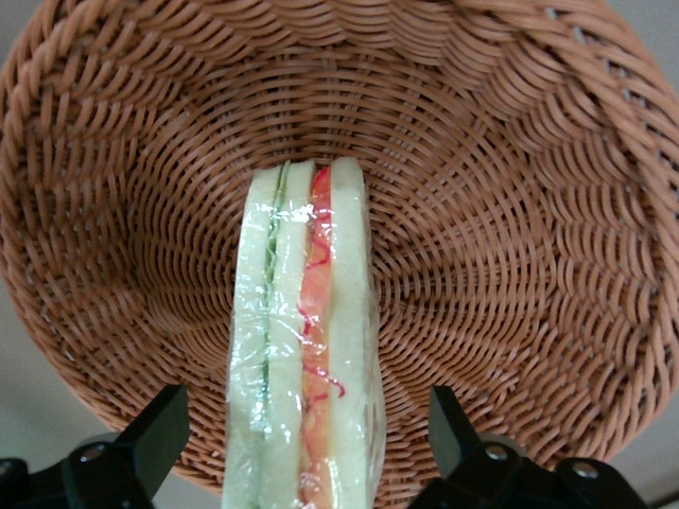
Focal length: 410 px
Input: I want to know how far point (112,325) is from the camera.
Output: 0.231 metres
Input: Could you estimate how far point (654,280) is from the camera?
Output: 0.147 metres
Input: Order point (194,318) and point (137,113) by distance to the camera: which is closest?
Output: point (137,113)
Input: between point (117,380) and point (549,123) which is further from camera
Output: point (117,380)
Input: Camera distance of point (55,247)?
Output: 0.195 metres
